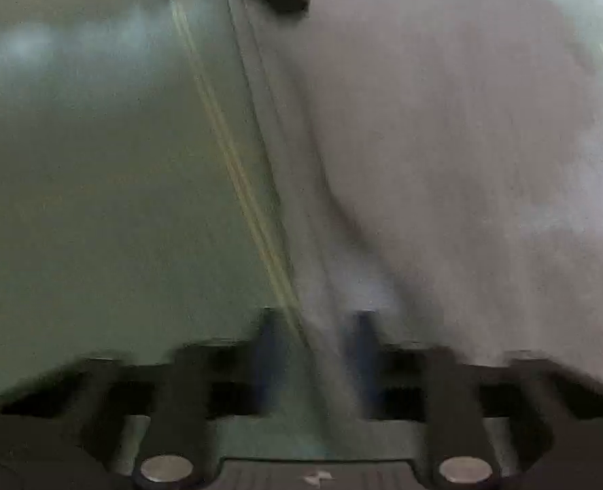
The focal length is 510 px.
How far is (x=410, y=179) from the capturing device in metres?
0.22

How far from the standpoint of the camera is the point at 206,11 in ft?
0.87

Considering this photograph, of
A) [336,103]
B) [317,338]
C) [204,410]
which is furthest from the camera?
[336,103]

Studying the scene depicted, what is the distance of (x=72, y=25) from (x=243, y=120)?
13.3cm

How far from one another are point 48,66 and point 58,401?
23.2 centimetres

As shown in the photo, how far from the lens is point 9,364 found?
0.592 feet

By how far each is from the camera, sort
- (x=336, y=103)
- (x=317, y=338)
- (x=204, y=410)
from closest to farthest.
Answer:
(x=204, y=410), (x=317, y=338), (x=336, y=103)

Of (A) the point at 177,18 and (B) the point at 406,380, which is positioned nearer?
(B) the point at 406,380

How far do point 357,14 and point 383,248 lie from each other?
0.14 metres

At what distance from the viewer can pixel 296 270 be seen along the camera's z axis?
200 millimetres

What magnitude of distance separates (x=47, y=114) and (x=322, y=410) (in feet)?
0.64

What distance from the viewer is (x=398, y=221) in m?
0.21

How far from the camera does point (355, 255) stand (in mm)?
203

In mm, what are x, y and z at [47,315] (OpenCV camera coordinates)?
(-105, 30, 190)

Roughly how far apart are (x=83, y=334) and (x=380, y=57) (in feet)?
0.64

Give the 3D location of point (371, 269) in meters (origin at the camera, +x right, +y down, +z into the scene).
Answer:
(0.028, 0.010, 0.200)

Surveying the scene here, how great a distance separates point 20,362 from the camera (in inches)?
7.12

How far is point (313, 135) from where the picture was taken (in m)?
0.23

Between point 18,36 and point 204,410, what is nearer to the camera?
point 204,410

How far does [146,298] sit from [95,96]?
0.11 m

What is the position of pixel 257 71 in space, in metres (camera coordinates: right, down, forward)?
(-0.023, -0.087, 0.245)

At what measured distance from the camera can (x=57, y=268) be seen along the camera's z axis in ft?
0.65

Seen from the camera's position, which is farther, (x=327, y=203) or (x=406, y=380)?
(x=327, y=203)
